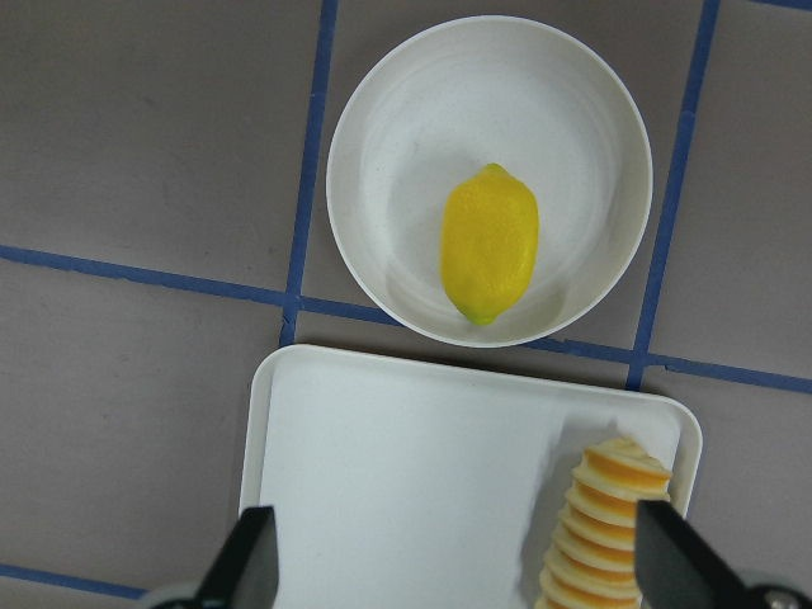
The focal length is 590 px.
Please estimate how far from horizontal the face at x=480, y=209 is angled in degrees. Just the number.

21

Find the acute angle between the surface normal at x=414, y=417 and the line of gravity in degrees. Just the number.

1

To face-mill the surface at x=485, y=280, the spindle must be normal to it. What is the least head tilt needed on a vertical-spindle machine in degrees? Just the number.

18

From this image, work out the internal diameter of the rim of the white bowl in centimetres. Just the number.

19.0

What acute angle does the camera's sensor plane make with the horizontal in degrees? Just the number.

10

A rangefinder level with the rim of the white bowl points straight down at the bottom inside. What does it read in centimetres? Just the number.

2.4

